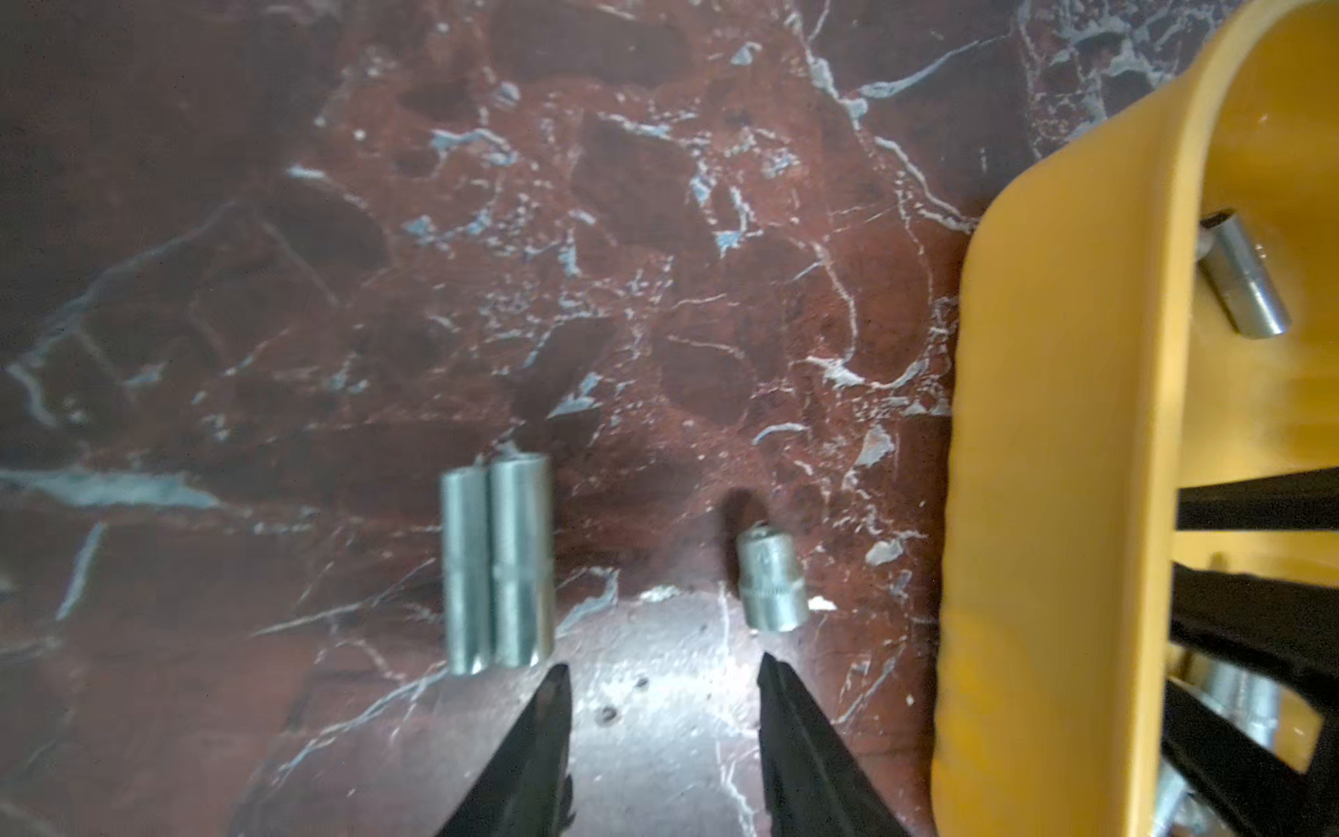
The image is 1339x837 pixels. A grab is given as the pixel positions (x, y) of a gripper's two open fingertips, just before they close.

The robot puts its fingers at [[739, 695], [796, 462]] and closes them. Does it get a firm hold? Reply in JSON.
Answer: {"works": true}

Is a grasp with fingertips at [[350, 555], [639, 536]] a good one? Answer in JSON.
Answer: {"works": true}

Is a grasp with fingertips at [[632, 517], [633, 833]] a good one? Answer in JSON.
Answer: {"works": false, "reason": "misses"}

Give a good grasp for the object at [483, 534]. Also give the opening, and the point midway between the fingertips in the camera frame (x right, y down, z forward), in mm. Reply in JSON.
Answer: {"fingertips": [[403, 563], [596, 545]], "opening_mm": 48, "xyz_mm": [-43, 34, 122]}

